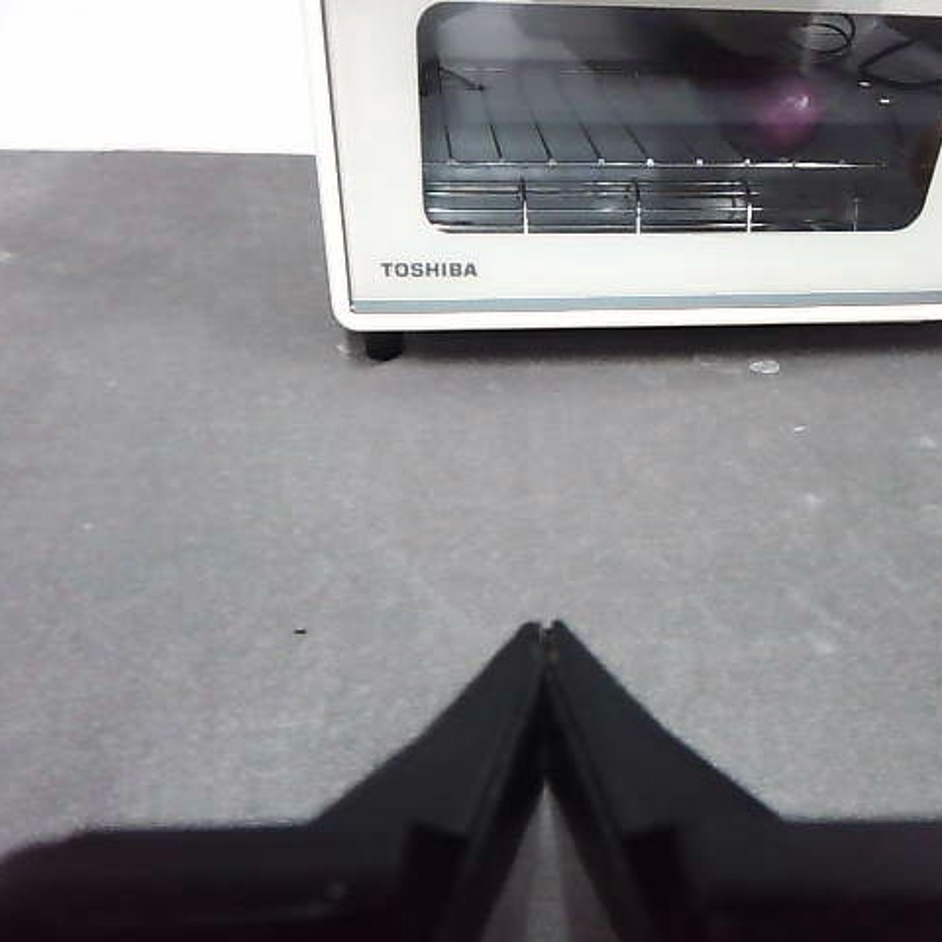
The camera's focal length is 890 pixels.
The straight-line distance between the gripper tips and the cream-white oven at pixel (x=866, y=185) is 14 in.
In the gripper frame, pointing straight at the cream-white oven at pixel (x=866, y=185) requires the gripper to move up.
